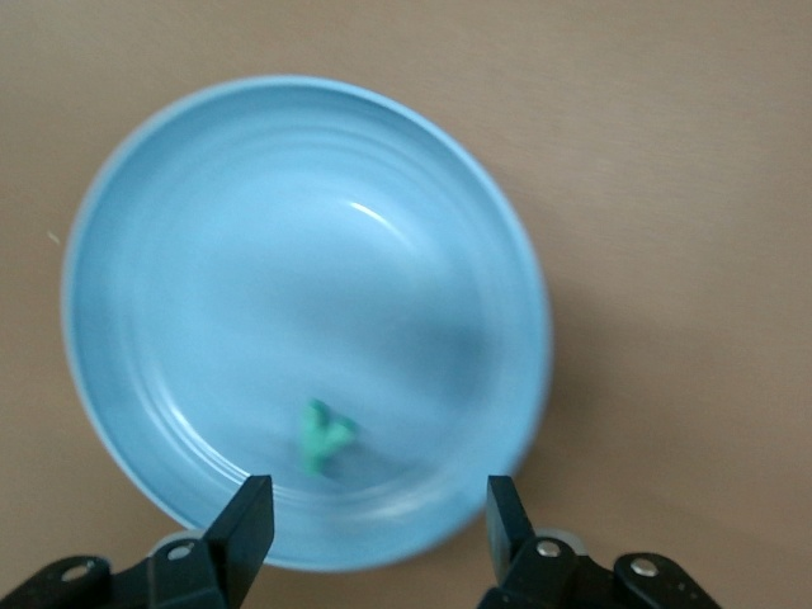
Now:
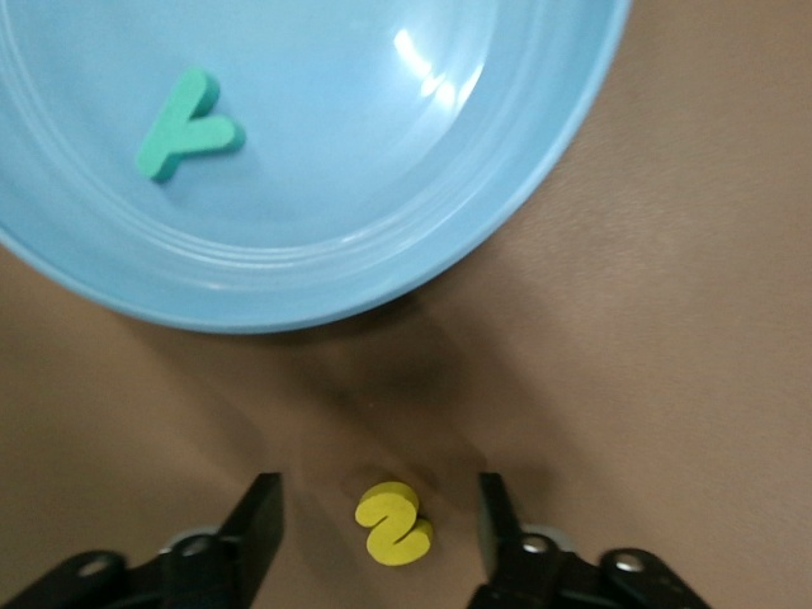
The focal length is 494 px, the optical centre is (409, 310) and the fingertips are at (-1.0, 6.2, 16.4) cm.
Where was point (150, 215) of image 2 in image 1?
[322, 492]
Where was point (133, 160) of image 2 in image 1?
[296, 466]
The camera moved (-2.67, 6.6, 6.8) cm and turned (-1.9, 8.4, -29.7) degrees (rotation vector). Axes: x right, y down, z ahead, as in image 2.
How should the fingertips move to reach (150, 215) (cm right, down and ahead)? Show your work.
Same point in image 1: (322, 492)
Lens distortion: small
With the camera's turn undone = (322, 492) rotated by (1.9, -8.4, 29.7) degrees = (170, 395)
Parallax in y = 395 - 215 = 180 px
Pixels from centre = 395 - 310 = 85 px
Depth = (focal length · move down - pixels from centre · move ahead) / parallax = (494 · 6.6 - 85 · 6.8) / 180 = (3260.4 - 578) / 180 = 2682.4 / 180 = 14.9 cm
Right of the camera = (x - centre x) · depth / focal length = (150 - 409) · 14.9 / 494 = -7.8 cm
Down from the camera = (y - centre y) · depth / focal length = (215 - 310) · 14.9 / 494 = -2.9 cm
From the fingertips = (right, down, depth) - fingertips = (-7.8, -2.9, 14.9) - (-1.0, 6.2, 16.4) = (-6.8, -9.1, -1.5) cm
Between the fingers? no
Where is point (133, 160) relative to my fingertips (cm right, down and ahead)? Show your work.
Same point in image 1: (296, 466)
Lens distortion: small
With the camera's turn undone = (296, 466) rotated by (1.9, -8.4, 29.7) degrees = (158, 358)
Parallax in y = 358 - 160 = 198 px
Pixels from centre = 358 - 310 = 48 px
Depth = (focal length · move down - pixels from centre · move ahead) / parallax = (494 · 6.6 - 48 · 6.8) / 198 = (3260.4 - 326.4) / 198 = 2934 / 198 = 14.8 cm
Right of the camera = (x - centre x) · depth / focal length = (133 - 409) · 14.8 / 494 = -8.3 cm
Down from the camera = (y - centre y) · depth / focal length = (160 - 310) · 14.8 / 494 = -4.5 cm
From the fingertips = (right, down, depth) - fingertips = (-8.3, -4.5, 14.8) - (-1.0, 6.2, 16.4) = (-7.3, -10.7, -1.6) cm
Between the fingers? no
